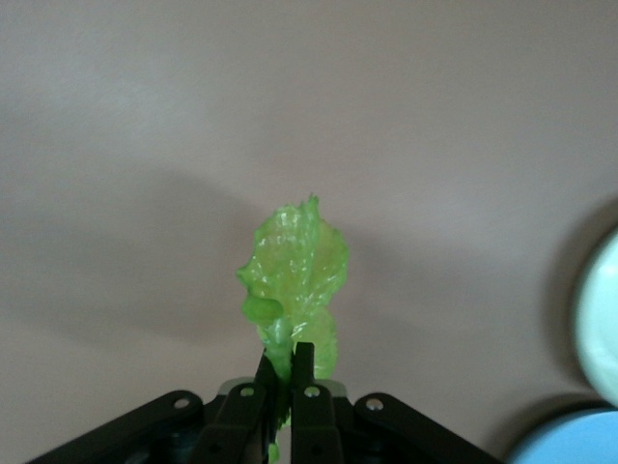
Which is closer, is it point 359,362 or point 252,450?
point 252,450

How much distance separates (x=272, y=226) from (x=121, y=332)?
0.196 m

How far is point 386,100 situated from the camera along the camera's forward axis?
0.941 feet

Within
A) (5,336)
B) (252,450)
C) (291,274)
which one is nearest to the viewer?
(252,450)

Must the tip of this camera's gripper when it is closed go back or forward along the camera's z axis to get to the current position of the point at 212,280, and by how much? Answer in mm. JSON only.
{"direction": "forward", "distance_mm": 127}

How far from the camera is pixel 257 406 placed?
112mm

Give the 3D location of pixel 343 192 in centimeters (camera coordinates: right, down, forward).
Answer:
(2.4, -3.4, 29.4)

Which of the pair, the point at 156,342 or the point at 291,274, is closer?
the point at 291,274

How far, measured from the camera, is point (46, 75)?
0.257 metres

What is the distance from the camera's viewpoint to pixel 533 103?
0.301 meters

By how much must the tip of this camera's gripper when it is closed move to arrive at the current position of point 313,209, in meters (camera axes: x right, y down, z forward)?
(0.011, -0.075, 0.010)

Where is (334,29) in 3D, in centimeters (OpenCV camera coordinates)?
(1.7, -15.2, 27.4)

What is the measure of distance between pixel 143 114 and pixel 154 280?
0.123 metres

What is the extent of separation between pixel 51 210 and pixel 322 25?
9.42 inches

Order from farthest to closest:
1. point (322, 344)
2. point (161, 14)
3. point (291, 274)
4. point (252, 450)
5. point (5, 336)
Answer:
point (5, 336) → point (161, 14) → point (322, 344) → point (291, 274) → point (252, 450)

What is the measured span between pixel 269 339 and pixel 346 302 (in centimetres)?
16.5

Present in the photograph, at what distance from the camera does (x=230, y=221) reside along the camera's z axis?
0.941 ft

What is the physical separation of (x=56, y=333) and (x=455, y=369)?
12.96 inches

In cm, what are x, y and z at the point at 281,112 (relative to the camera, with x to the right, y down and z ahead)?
(-2.3, -9.2, 27.9)

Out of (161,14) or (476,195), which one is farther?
(476,195)

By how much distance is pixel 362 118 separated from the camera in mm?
287

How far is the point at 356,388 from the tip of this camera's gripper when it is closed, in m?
0.179

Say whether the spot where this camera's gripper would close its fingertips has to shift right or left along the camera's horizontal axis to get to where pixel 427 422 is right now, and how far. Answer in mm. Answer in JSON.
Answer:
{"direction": "right", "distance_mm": 42}

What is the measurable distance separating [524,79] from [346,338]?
0.255m

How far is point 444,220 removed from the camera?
1.009 ft

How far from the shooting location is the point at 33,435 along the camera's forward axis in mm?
295

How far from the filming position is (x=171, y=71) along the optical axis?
0.266 meters
